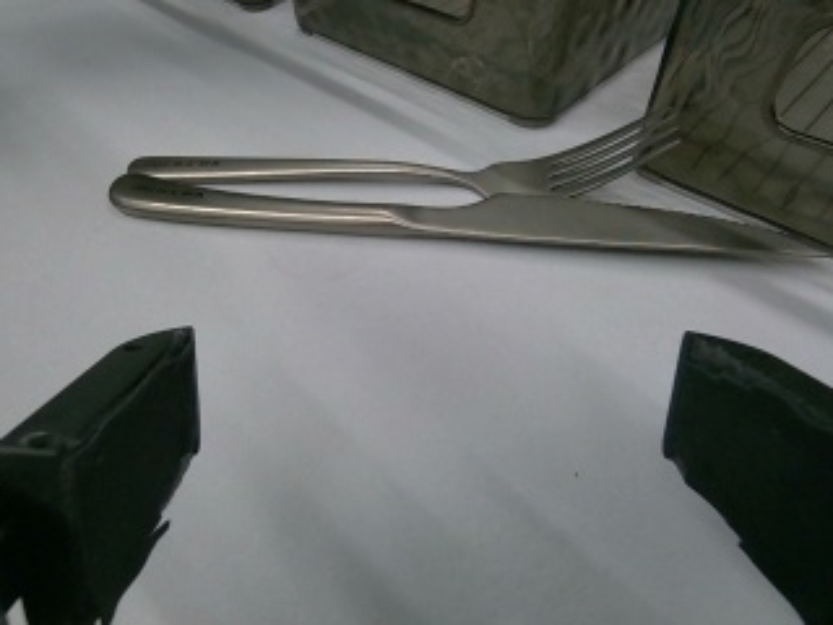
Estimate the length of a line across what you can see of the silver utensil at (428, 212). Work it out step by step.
Real size ≈ 21.9 cm
Endpoints: (110, 194), (783, 234)
Apparent size = √((783 − 110)² + (234 − 194)²) = 674 px
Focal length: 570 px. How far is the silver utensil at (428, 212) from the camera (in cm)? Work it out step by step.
Distance = focal length × real size / apparent size = 570 × 21.9 / 674 = 18.5 cm
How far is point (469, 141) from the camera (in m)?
0.213
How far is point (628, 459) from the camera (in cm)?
12.9
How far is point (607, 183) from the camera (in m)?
0.192
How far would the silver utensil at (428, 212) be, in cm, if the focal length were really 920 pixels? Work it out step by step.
Distance = focal length × real size / apparent size = 920 × 21.9 / 674 = 29.9 cm
